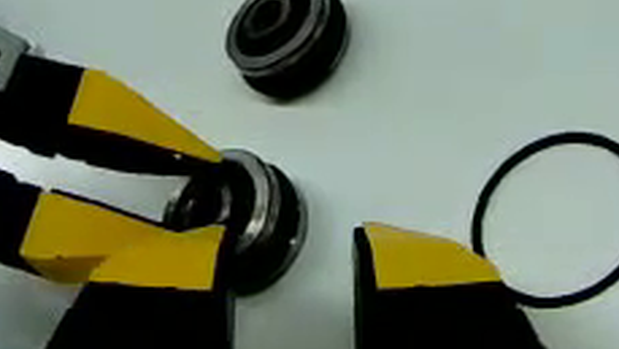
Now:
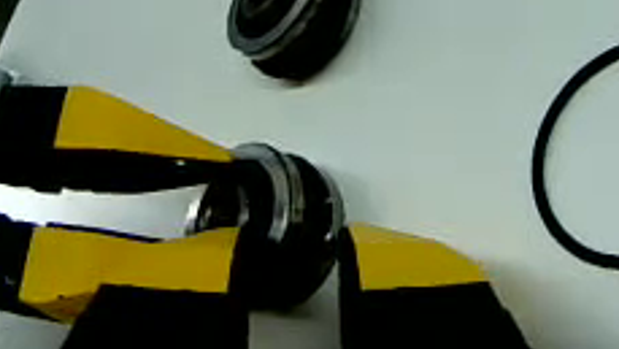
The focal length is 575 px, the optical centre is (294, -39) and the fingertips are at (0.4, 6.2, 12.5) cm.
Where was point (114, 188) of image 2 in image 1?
[107, 164]
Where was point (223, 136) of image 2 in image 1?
[213, 138]
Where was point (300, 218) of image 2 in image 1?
[274, 222]
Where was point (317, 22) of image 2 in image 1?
[311, 55]
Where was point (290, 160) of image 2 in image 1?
[271, 170]
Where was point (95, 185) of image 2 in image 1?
[89, 157]
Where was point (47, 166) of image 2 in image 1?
[52, 135]
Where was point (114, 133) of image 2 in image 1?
[122, 120]
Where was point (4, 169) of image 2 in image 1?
[3, 126]
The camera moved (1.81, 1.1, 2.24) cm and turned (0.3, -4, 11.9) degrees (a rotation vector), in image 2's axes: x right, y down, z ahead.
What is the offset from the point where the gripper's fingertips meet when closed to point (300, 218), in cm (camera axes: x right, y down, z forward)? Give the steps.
Match in image 1: (274, 222)
Lens distortion: significant, but it mostly cancels in the depth
Corrected for the turn = (274, 222) rotated by (-0.3, 4, -11.9) degrees = (369, 221)
Parallax in x = 369 - 300 = 69 px
Pixels from centre = 369 - 294 = 75 px
Depth = (focal length × move right - pixels from centre × move ahead) / parallax = (575 × 1.81 - 75 × 2.24) / 69 = (1040.75 - 168) / 69 = 872.75 / 69 = 12.6 cm
Right of the camera ≈ 0.2 cm
Down from the camera ≈ 6.0 cm
Offset = (right, down, depth) - fingertips = (0.2, 6.0, 12.6) - (0.4, 6.2, 12.5) = (-0.2, -0.2, 0.1) cm
Would closing now pinch that exact spot? yes
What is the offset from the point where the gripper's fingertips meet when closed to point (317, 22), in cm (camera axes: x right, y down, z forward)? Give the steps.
Match in image 1: (311, 55)
Lens distortion: small
Corrected for the turn = (311, 55) rotated by (-0.3, 4, -11.9) degrees = (371, 49)
Parallax in x = 371 - 317 = 54 px
Pixels from centre = 371 - 294 = 77 px
Depth = (focal length × move right - pixels from centre × move ahead) / parallax = (575 × 1.81 - 77 × 2.24) / 54 = (1040.75 - 172.48) / 54 = 868.27 / 54 = 16.1 cm
Right of the camera = (x - centre x) × depth / focal length = (317 - 294) × 16.1 / 575 = 0.6 cm
Down from the camera = (y - centre y) × depth / focal length = (22 - (-39)) × 16.1 / 575 = 1.7 cm
Offset = (right, down, depth) - fingertips = (0.6, 1.7, 16.1) - (0.4, 6.2, 12.5) = (0.2, -4.5, 3.6) cm
Would closing now pinch that exact spot? no
